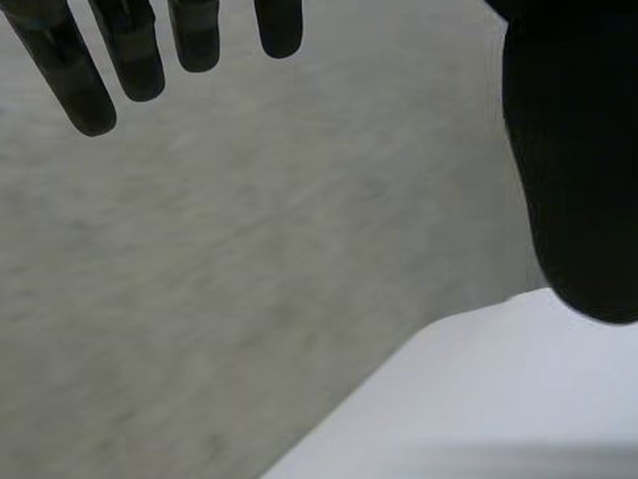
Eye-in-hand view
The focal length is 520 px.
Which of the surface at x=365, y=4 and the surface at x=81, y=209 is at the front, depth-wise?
surface at x=81, y=209
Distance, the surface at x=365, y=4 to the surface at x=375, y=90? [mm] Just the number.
211
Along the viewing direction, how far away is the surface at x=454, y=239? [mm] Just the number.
1066
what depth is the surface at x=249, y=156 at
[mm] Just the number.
836
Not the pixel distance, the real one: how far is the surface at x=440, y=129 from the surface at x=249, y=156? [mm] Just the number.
503
